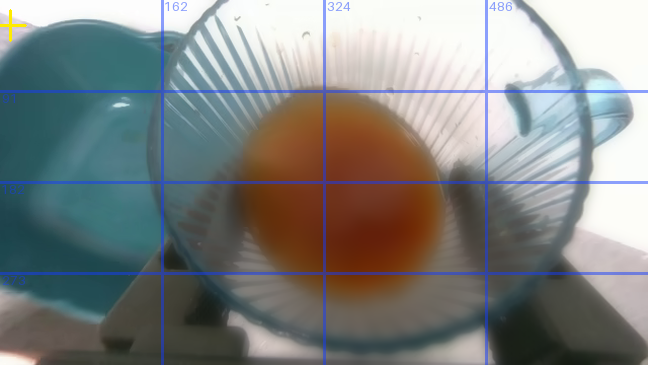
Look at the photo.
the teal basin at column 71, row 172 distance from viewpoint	309 mm
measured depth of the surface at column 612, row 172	377 mm
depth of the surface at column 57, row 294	226 mm
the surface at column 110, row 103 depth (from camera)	329 mm
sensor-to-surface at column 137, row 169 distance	326 mm
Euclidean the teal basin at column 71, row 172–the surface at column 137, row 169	56 mm
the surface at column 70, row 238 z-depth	291 mm
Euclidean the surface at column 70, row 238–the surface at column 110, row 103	136 mm
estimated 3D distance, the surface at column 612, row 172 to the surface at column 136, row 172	525 mm
